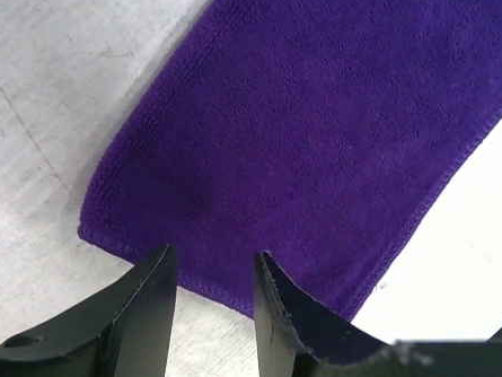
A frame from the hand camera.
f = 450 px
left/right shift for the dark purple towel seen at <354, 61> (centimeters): 5 to the right
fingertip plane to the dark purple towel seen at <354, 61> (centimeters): 7
